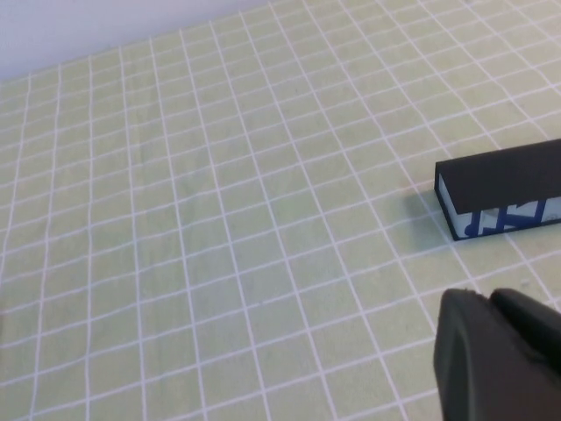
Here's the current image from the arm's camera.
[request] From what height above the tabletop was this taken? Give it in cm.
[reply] ~39.3 cm
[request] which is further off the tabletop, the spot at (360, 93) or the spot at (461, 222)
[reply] the spot at (461, 222)
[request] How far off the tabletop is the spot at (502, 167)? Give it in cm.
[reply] ~3.7 cm
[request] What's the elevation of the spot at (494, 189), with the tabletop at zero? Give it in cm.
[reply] ~3.6 cm
